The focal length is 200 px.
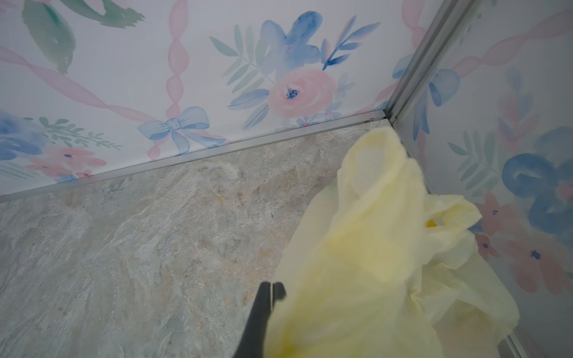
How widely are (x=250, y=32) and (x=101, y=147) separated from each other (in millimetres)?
393

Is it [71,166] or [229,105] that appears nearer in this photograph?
[229,105]

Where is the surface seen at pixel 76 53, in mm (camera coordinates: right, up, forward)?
(-286, 170, 289)

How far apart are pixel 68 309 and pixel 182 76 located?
44.4cm

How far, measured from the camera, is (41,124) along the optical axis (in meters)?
0.367

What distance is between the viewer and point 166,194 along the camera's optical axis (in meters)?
0.446

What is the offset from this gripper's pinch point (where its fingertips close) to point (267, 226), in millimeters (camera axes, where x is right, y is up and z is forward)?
(-15, -37, 304)

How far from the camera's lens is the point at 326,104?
46.3 centimetres

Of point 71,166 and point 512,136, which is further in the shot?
point 71,166

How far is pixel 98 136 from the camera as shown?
0.412 meters

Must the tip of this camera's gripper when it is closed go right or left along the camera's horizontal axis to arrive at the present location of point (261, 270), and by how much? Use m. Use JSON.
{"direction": "left", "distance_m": 0.025}

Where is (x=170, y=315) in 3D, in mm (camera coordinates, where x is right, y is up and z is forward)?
(-180, -222, 350)

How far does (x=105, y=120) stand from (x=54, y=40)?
13.7 cm

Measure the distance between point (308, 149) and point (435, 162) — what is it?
0.269m

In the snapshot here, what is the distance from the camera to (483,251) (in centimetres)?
36.5

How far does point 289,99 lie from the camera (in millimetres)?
429

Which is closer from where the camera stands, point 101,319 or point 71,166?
point 101,319

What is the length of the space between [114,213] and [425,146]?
69.5 cm

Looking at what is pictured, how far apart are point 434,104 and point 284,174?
329 millimetres

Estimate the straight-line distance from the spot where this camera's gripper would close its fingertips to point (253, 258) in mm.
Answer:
297

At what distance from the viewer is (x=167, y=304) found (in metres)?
0.357

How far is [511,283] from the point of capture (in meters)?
0.331

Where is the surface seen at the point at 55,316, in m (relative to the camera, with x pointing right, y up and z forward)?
(-0.395, -0.232, 0.362)

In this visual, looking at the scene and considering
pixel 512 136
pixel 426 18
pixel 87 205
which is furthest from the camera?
pixel 87 205

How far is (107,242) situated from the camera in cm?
41.1

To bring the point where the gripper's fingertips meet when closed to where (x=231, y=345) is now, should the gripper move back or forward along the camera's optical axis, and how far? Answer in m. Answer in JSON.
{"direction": "forward", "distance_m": 0.230}

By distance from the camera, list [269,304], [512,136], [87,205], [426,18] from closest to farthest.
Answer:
[269,304], [512,136], [426,18], [87,205]
